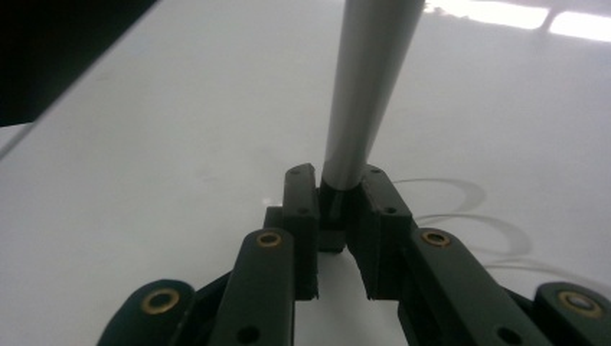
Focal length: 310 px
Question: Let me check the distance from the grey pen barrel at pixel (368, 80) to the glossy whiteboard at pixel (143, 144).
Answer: Around 0.149 m.

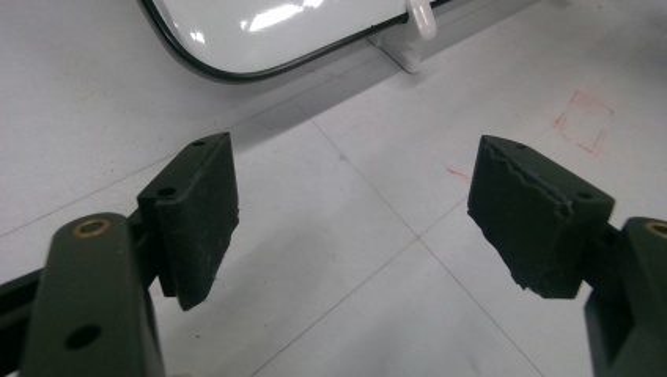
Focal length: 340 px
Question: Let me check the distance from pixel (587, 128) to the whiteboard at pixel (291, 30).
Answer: Around 0.174 m.

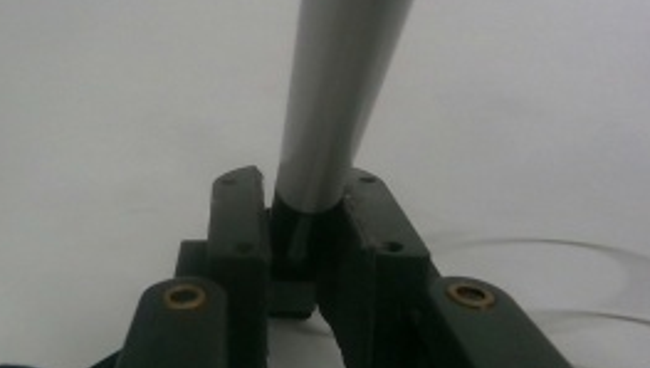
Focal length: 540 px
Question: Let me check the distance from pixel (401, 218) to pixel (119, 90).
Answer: Around 0.105 m.

